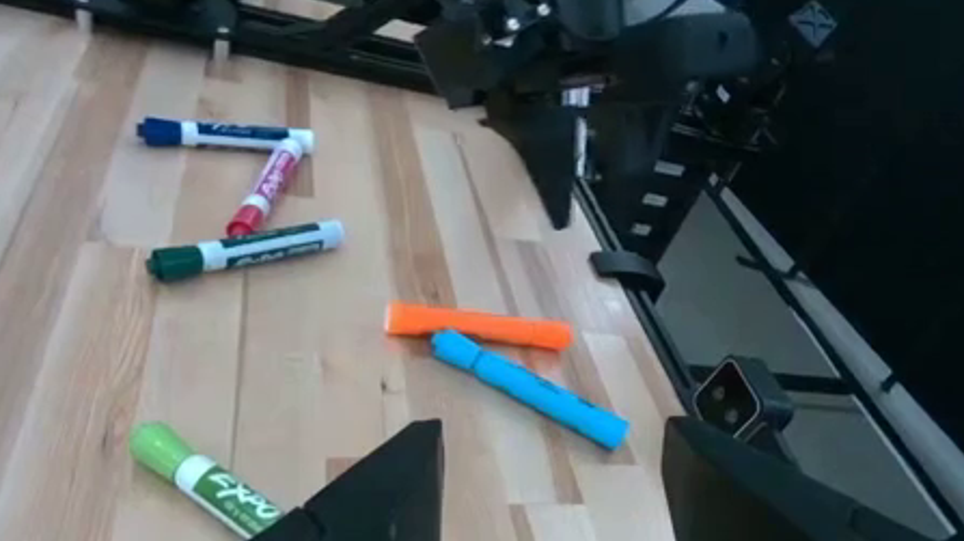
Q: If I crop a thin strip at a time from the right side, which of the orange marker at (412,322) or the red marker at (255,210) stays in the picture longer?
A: the red marker
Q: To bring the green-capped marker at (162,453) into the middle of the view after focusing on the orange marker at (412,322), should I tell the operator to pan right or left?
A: left
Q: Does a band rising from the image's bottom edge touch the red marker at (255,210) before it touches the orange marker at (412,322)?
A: no
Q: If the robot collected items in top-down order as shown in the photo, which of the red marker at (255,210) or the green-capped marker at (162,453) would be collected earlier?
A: the red marker
